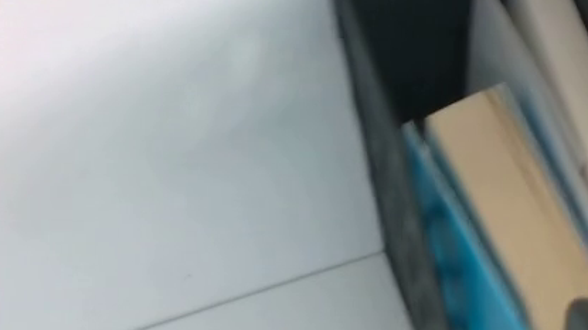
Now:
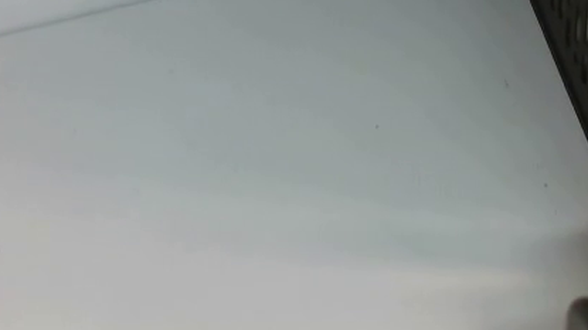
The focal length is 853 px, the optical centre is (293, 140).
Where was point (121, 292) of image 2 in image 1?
out of view
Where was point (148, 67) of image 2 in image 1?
out of view
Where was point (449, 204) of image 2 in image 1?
out of view
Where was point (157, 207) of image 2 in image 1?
out of view
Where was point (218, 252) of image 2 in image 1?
out of view
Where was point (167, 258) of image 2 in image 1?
out of view
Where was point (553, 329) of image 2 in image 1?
out of view
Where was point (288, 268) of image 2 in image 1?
out of view
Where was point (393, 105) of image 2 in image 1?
out of view
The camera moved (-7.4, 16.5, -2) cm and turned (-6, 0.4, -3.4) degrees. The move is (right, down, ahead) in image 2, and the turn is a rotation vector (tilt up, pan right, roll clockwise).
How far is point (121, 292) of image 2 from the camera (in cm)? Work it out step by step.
Same point in image 1: out of view, so can't triangulate
Estimated depth: about 50.2 cm
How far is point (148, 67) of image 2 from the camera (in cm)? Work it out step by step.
Same point in image 1: out of view, so can't triangulate
Estimated depth: about 57.7 cm
